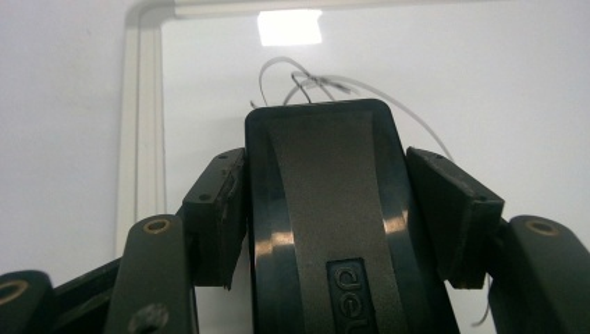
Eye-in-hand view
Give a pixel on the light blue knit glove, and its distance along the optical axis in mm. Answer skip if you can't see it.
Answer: skip
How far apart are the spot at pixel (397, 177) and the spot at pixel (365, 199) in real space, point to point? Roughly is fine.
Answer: 11 mm
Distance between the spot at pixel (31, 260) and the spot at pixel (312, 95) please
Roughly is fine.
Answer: 136 mm
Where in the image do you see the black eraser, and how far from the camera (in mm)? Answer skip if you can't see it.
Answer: (327, 209), 77 mm
